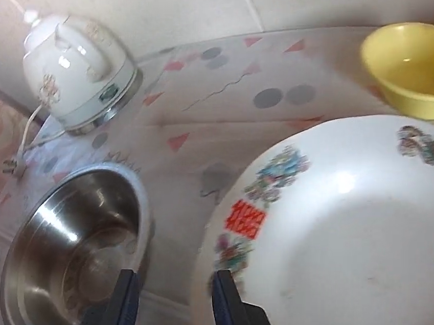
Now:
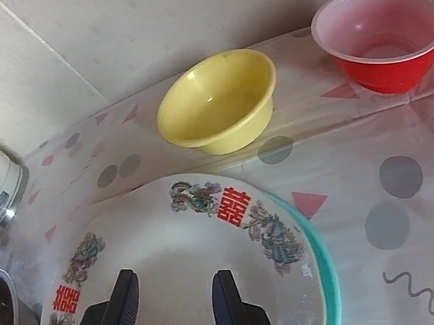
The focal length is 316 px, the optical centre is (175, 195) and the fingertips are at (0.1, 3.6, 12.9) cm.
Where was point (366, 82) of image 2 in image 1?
out of view
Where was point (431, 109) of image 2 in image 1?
out of view
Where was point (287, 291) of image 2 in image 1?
out of view
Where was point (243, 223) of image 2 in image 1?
out of view
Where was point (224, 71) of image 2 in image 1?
[423, 40]
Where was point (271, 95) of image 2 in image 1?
out of view
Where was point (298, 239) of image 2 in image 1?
out of view
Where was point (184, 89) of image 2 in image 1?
[389, 38]
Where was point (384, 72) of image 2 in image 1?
out of view
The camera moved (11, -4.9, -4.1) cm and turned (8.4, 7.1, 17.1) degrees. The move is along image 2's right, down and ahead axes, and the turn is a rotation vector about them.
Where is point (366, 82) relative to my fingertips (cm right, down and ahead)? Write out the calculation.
In image 1: out of view, so can't triangulate
Estimated depth ≈ 20.1 cm
Right of the camera ≈ 14.9 cm
Down from the camera ≈ -8.8 cm
From the fingertips = (right, down, depth) - fingertips = (14.9, -8.8, 20.1) - (0.1, 3.6, 12.9) = (14.8, -12.4, 7.2) cm
If I closed now, would that point be between the fingertips? no
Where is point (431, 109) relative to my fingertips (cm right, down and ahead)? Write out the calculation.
In image 1: out of view, so can't triangulate
Estimated depth ≈ 17.1 cm
Right of the camera ≈ 19.1 cm
Down from the camera ≈ -6.4 cm
From the fingertips = (right, down, depth) - fingertips = (19.1, -6.4, 17.1) - (0.1, 3.6, 12.9) = (19.0, -10.0, 4.2) cm
If I closed now, would that point be between the fingertips? no
